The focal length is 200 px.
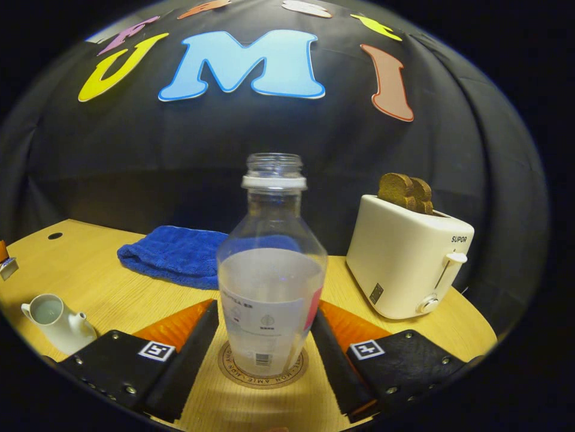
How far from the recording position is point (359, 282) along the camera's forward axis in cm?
28.6

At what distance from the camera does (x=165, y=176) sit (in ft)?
1.083

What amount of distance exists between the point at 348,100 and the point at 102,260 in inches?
24.52

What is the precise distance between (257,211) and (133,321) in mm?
221

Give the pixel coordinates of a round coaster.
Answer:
(290, 373)

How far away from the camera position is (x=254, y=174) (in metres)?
0.090

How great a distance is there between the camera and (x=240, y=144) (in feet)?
1.078

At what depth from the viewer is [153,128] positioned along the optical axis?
293mm

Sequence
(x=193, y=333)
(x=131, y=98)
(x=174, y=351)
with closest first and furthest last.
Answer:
(x=174, y=351), (x=193, y=333), (x=131, y=98)

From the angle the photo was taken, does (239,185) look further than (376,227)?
Yes

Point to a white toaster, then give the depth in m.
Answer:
(406, 264), 0.185 m

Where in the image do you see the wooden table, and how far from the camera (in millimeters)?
[116,294], 165 millimeters

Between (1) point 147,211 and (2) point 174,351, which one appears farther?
(1) point 147,211

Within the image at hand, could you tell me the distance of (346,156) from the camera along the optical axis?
35.6 centimetres

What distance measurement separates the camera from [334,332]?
0.311ft

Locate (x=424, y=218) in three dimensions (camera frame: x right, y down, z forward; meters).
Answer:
(0.161, 0.002, 0.179)

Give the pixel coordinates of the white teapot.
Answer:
[56, 321]

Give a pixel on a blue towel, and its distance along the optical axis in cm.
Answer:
[170,255], 25.2 cm

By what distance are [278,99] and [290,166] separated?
317 millimetres

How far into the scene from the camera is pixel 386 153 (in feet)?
1.191

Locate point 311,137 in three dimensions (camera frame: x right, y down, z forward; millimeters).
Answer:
(50, -171, 338)

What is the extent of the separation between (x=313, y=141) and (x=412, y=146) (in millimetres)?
263

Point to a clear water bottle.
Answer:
[269, 288]
